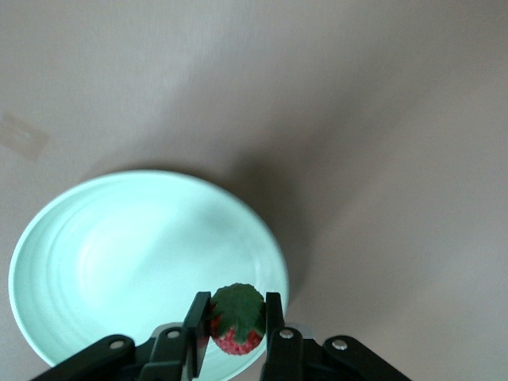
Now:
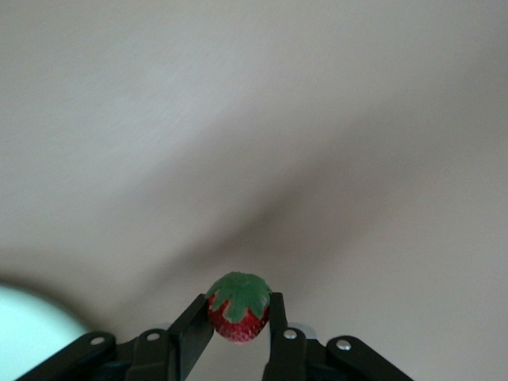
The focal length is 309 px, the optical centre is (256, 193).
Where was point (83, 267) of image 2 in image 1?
[217, 146]
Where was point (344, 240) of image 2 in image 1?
[492, 56]
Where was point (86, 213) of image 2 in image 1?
[207, 83]
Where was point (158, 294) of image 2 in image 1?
[297, 161]
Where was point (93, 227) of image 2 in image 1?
[218, 98]
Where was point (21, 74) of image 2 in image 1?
out of view
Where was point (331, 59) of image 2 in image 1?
out of view
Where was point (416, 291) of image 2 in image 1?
out of view
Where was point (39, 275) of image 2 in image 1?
[175, 163]
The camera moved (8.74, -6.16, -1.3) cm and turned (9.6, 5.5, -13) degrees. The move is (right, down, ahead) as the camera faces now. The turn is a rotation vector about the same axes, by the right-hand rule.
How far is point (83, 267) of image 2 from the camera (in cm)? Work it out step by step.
Same point in image 1: (217, 146)
Lens distortion: small
With the camera's turn undone = (217, 146) rotated by (-9.6, -5.5, 13) degrees = (193, 186)
Disparity in x = 193 - 83 = 110 px
Pixels from centre = 193 - 256 = -63 px
Depth = (focal length · move right - pixels from centre · move ahead) / disparity = (309 · 8.74 - (-63) · (-1.3)) / 110 = (2700.66 - 81.9) / 110 = 2618.76 / 110 = 23.8 cm
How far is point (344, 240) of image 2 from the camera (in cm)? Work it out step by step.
Same point in image 1: (492, 56)
Lens distortion: small
With the camera's turn undone = (492, 56) rotated by (-9.6, -5.5, 13) degrees = (456, 167)
Disparity in x = 456 - 344 = 112 px
Pixels from centre = 456 - 256 = 200 px
Depth = (focal length · move right - pixels from centre · move ahead) / disparity = (309 · 8.74 - 200 · (-1.3)) / 112 = (2700.66 - (-260)) / 112 = 2960.66 / 112 = 26.4 cm
